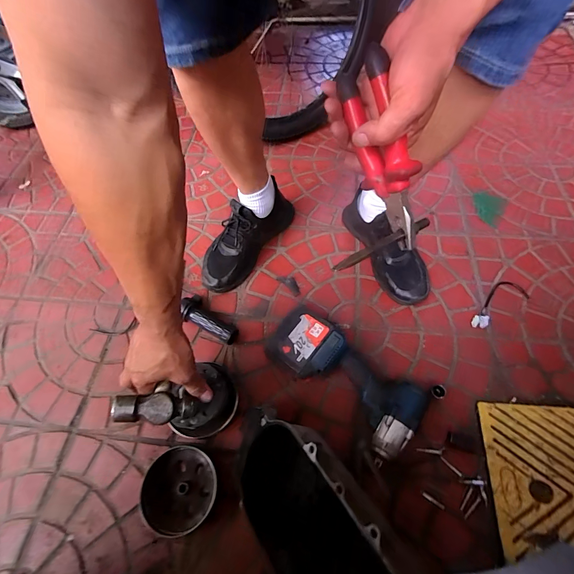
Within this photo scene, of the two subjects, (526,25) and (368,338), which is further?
(368,338)

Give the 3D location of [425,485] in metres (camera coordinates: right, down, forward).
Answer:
(0.220, 0.315, 0.505)

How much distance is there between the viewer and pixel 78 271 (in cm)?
75.3

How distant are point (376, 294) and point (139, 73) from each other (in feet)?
1.884

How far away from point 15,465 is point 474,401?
80.1 cm

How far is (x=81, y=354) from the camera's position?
64.6 cm

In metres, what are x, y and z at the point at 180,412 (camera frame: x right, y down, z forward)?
(-0.143, 0.169, 0.430)

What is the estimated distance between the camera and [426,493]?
19.71 inches

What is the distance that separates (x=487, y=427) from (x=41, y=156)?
1294mm

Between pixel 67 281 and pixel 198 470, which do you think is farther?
pixel 67 281

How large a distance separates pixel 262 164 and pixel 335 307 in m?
0.319

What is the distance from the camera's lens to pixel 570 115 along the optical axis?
0.926 m

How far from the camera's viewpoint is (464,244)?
718 mm

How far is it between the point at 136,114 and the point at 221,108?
251 mm

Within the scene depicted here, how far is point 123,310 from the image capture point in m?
0.685

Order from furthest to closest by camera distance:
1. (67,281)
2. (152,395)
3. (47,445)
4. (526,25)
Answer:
(67,281), (47,445), (152,395), (526,25)

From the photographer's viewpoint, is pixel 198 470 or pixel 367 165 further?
pixel 198 470

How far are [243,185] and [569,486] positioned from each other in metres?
0.704

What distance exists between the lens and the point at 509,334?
608 millimetres

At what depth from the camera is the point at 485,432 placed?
52.3cm

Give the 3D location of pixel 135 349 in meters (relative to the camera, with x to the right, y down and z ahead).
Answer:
(-0.195, 0.081, 0.411)

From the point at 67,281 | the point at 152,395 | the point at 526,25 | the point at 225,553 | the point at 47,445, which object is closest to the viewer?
the point at 526,25

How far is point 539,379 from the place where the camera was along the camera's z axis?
569 mm
